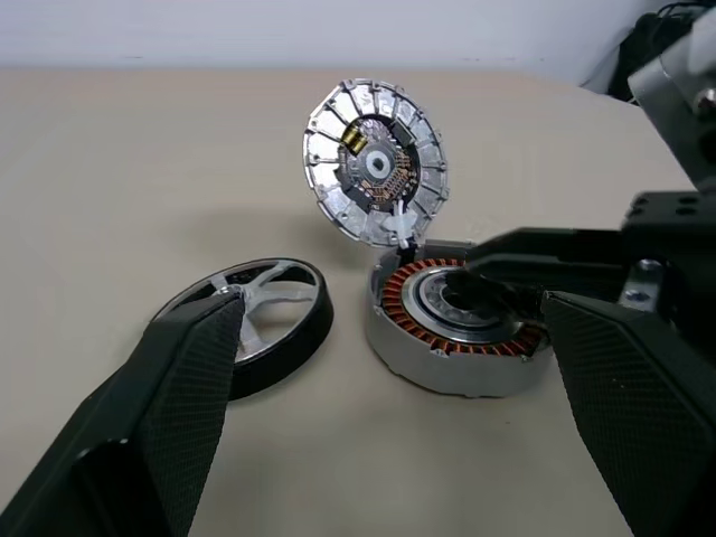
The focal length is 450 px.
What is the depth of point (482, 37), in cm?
84.7
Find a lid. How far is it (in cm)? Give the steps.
Pixel: (374, 157)
Opposite edges: (318, 106), (431, 219)
Apparent size = √((431 - 318)² + (219 - 106)²) = 160 px
Real size ≈ 8.6 cm
Depth = focal length · real size / apparent size = 450 · 8.6 / 160 = 24.2 cm
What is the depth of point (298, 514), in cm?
13.6
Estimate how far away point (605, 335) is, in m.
0.077
